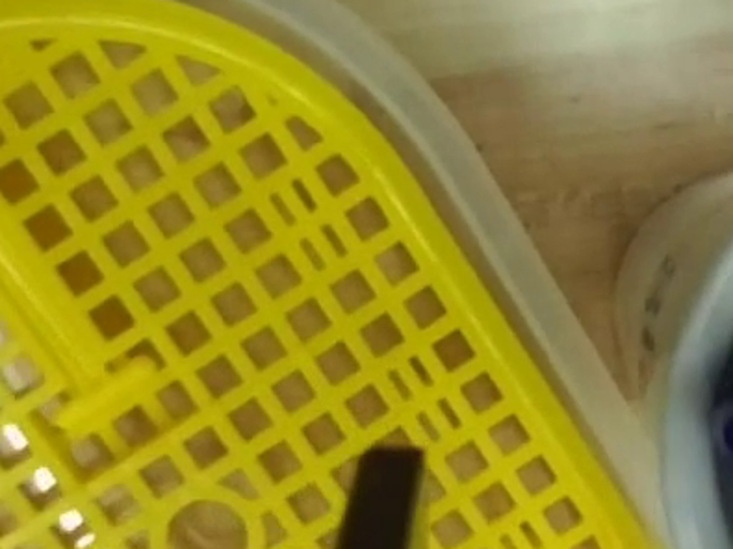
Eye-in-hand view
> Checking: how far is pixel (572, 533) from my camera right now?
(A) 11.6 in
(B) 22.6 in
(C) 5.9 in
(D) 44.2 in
A
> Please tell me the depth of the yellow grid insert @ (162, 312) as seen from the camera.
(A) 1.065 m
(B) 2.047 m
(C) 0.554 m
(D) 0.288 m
D
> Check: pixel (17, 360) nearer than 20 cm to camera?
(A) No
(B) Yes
A
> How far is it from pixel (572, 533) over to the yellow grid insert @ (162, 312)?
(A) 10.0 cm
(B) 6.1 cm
A
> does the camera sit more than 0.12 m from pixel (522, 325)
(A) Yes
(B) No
A
